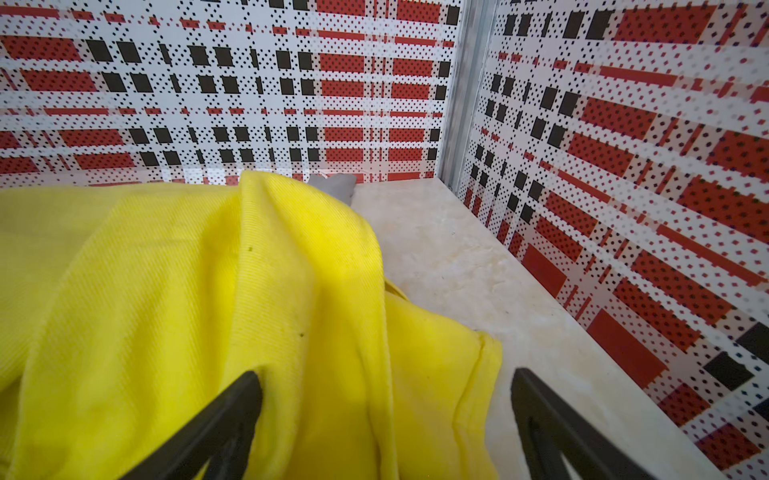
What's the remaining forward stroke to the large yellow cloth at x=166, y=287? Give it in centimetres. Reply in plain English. 3.4 cm.
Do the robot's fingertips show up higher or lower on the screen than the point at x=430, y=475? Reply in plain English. The robot's fingertips are higher in the picture.
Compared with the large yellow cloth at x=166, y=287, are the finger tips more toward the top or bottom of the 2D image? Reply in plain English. The finger tips are nearer the bottom of the 2D image than the large yellow cloth at x=166, y=287.
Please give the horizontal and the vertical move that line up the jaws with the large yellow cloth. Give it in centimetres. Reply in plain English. That's 9.6 cm left and 1.6 cm up.
